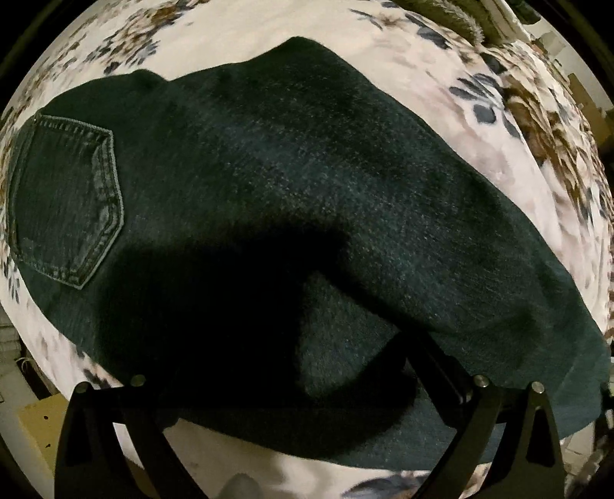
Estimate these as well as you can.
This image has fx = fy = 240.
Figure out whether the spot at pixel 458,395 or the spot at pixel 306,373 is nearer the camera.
The spot at pixel 458,395
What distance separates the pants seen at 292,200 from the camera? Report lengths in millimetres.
~101 mm
